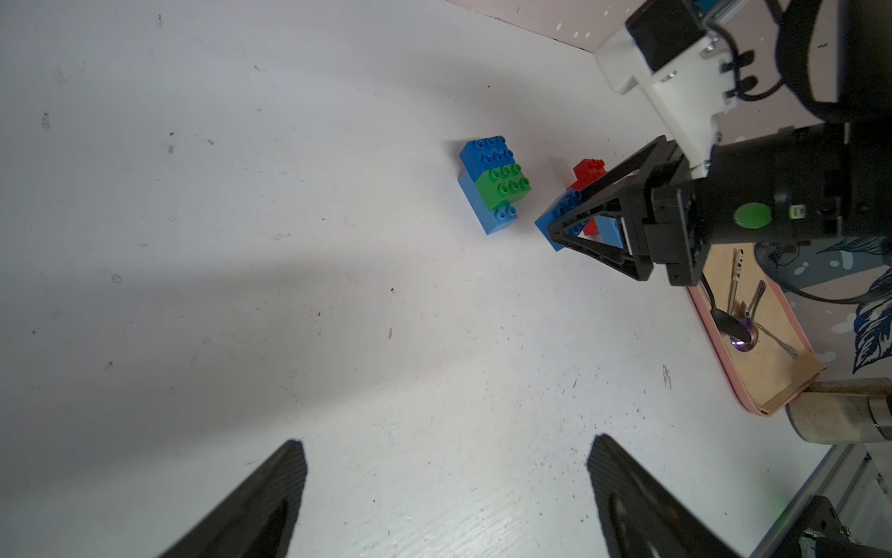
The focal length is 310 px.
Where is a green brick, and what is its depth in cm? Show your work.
Location: (503, 184)
Edge pixels: (481, 196), (523, 175)
Apparent size = sqrt((523 - 481)**2 + (196 - 175)**2) = 47 px
Physical size ~ 4.9 cm
Distance from the camera = focal length * physical size / apparent size = 310 * 4.9 / 47 = 32.3 cm
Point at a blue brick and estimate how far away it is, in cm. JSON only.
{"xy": [484, 154], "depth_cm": 30.6}
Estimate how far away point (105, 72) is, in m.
0.221
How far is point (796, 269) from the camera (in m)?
0.561
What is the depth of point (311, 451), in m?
0.197
